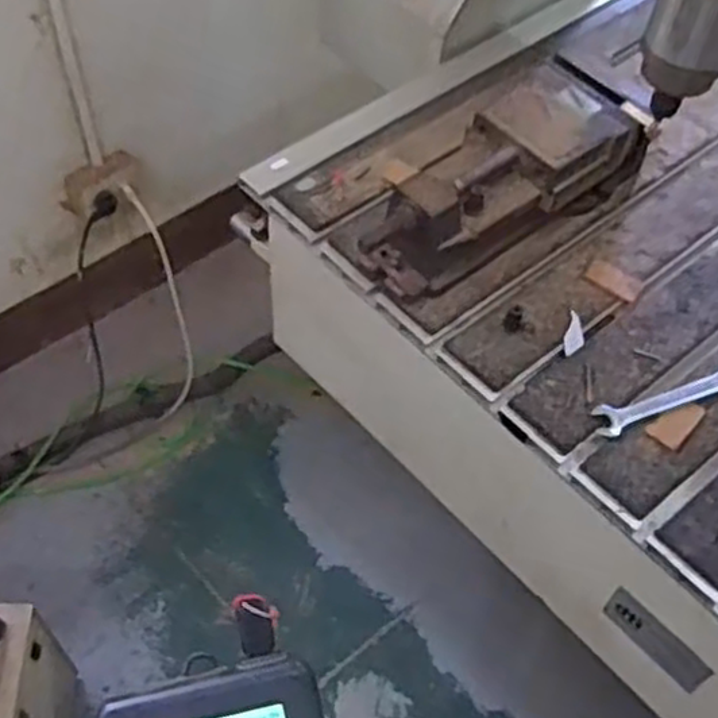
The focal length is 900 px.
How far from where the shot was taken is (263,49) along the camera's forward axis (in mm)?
1742

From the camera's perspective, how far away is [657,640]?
0.951 m

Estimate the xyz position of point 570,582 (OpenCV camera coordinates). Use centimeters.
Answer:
(25.8, 27.4, 107.6)

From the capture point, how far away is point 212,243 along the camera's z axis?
75.00 inches

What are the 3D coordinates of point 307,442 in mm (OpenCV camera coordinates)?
(-105, 170, 1787)

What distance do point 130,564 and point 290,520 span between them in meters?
0.314

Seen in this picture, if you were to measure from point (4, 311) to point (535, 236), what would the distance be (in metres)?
1.108

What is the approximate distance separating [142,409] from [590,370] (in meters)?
1.064

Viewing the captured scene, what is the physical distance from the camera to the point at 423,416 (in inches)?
47.35

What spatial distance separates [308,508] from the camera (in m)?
1.722

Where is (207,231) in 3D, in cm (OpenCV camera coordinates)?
(-31.5, -25.8, 188.7)

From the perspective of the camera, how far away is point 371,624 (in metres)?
1.575

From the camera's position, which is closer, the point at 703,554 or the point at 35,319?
the point at 703,554

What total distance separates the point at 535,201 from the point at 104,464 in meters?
1.040

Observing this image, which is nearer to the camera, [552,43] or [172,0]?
[552,43]

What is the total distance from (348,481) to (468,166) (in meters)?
0.825

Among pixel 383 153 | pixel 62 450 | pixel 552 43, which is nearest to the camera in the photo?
pixel 383 153

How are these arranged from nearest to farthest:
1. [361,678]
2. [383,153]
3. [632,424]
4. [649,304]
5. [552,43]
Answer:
[632,424] < [649,304] < [383,153] < [552,43] < [361,678]

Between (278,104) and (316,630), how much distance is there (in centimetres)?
102.0

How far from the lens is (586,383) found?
0.974 metres

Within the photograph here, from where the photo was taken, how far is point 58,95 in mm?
1556

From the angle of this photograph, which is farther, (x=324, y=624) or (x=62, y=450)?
(x=62, y=450)

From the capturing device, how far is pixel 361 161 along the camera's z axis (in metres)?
1.175
